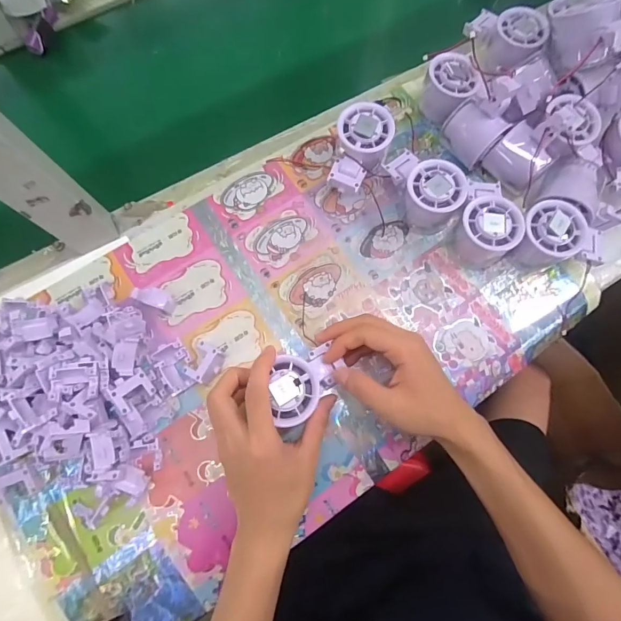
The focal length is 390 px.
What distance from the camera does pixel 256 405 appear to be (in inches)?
12.42

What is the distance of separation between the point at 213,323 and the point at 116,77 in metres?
0.471

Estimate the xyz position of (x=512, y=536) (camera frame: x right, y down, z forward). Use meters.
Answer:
(0.165, 0.183, 0.322)

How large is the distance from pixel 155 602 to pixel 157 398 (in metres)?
0.172

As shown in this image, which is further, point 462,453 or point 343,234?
point 343,234

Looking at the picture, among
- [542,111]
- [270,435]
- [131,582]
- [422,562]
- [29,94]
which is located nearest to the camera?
[270,435]

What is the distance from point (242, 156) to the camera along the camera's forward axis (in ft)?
1.496

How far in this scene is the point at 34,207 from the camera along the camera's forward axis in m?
0.331

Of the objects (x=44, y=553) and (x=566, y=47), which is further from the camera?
(x=566, y=47)

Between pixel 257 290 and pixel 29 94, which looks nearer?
pixel 257 290

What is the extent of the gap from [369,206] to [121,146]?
0.473 meters

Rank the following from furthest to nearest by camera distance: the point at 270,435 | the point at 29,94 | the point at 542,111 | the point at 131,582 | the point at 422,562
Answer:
the point at 29,94 > the point at 422,562 > the point at 542,111 > the point at 131,582 > the point at 270,435

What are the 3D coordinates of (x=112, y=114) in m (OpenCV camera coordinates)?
(-0.316, -0.315, 0.629)

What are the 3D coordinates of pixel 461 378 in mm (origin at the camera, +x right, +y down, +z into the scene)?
(152, 68, 394)

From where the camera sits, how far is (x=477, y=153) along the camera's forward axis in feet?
1.342

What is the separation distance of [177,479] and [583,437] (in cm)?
67.9

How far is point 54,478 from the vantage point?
1.201ft

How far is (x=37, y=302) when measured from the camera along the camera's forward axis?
0.389m

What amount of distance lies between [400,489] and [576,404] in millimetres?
359

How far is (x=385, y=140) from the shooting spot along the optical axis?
39.6 cm

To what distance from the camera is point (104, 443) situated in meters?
0.333

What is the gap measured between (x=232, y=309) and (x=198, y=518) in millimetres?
194

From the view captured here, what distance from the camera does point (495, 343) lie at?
398mm
